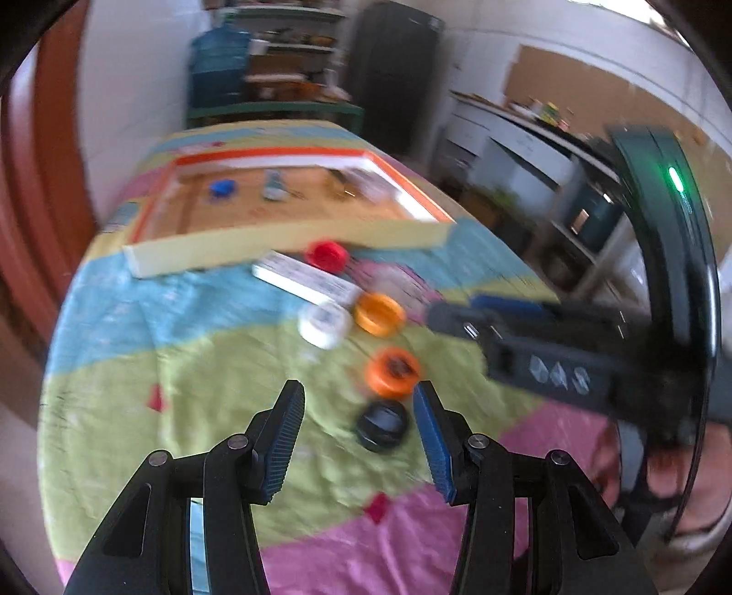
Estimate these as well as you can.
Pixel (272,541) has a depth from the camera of 0.095 m.
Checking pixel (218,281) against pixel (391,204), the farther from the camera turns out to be pixel (391,204).
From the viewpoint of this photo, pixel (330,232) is 0.226 m away.
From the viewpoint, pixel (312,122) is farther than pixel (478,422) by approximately 0.527 m.
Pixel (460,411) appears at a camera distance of 0.163 m.
